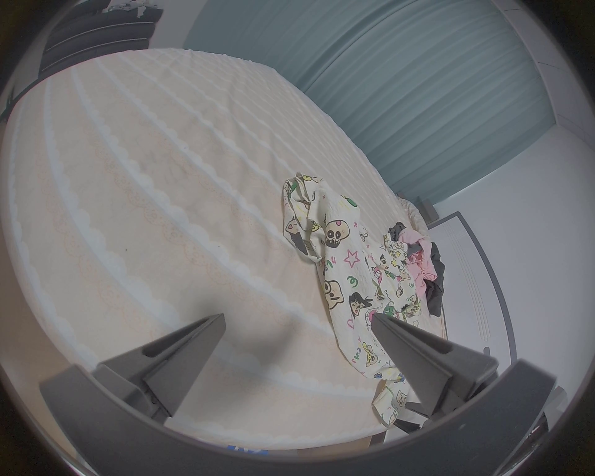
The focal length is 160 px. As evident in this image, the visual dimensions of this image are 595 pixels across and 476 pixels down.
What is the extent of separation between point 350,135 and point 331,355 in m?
1.60

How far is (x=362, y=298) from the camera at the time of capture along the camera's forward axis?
0.792 feet

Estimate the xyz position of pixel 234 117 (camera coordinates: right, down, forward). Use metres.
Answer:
(-0.129, -0.248, 0.271)

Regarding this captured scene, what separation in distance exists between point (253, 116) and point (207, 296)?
0.40 meters

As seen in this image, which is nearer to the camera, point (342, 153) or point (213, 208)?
point (213, 208)

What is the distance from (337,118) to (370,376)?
1642 millimetres

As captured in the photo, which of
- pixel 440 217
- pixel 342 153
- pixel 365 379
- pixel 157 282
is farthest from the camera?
pixel 440 217

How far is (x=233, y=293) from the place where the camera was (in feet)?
0.48

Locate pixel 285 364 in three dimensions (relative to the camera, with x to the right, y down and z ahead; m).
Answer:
(-0.012, 0.134, 0.143)

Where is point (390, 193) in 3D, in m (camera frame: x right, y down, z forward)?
(0.662, -0.317, 1.016)

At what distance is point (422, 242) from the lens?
57.7 cm

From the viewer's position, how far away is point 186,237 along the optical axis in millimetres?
139

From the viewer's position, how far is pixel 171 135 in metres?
0.17

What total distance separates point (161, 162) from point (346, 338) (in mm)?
332

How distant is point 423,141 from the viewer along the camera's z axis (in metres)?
1.07

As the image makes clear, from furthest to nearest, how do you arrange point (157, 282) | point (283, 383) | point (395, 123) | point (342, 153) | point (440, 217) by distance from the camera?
point (440, 217) → point (395, 123) → point (342, 153) → point (283, 383) → point (157, 282)

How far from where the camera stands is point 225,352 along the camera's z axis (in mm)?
116

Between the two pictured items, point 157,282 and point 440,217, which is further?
point 440,217

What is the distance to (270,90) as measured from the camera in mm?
497

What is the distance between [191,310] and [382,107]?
5.477 feet

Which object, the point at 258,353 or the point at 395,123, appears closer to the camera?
the point at 258,353

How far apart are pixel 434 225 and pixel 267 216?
1727 millimetres

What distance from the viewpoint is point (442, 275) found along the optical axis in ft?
2.03
